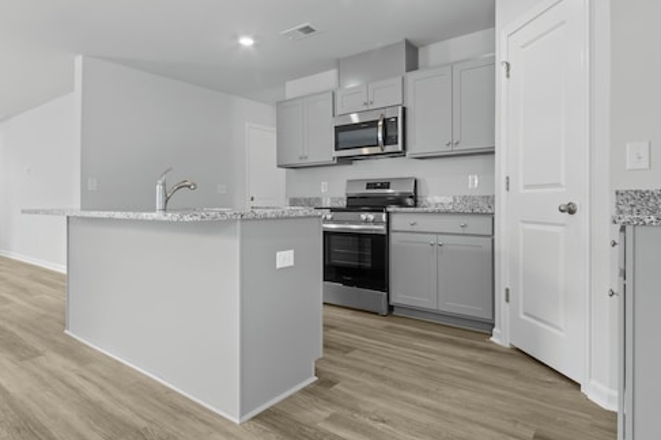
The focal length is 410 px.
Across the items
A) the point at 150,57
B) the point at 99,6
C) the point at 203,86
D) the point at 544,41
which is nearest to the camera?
the point at 544,41

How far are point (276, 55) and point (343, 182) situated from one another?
1538mm

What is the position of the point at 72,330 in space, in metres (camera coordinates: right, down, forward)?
(-1.99, 0.85, 3.05)

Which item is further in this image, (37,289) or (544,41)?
(37,289)

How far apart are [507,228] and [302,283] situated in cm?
155

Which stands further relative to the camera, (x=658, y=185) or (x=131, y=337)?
(x=131, y=337)

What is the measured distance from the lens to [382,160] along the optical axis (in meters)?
4.24

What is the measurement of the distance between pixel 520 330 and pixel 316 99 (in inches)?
116

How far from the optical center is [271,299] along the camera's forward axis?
203 cm

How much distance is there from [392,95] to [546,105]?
1587 mm

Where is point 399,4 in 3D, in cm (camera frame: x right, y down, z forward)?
(53, -168, 310)

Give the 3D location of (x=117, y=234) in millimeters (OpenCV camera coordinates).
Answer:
(-1405, 92, 2600)

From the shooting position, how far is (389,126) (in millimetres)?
3814

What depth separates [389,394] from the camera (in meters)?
2.18

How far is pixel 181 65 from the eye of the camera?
14.3ft

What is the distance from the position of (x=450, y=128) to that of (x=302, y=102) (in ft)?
5.73

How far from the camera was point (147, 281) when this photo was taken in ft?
7.77

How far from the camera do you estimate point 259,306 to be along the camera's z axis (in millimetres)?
1962

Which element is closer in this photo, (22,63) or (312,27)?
(312,27)

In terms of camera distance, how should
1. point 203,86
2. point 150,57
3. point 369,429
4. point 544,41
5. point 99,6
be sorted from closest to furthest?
point 369,429, point 544,41, point 99,6, point 150,57, point 203,86

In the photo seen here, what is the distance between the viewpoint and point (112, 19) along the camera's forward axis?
3.20 metres

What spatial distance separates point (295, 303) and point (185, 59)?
3229mm

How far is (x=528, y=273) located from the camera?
271cm
